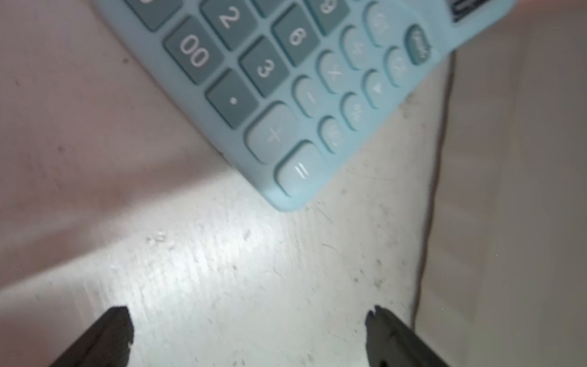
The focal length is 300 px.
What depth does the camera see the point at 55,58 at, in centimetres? Somewhere near 8.5 centimetres.
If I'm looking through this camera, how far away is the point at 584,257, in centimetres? The depth is 16.0 centimetres.
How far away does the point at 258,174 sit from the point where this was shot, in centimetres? The depth is 12.6 centimetres.
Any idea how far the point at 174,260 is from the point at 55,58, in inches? Best guess: 3.4 inches.
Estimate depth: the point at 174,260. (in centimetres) About 12.7 centimetres from the camera.
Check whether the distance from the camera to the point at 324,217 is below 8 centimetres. no
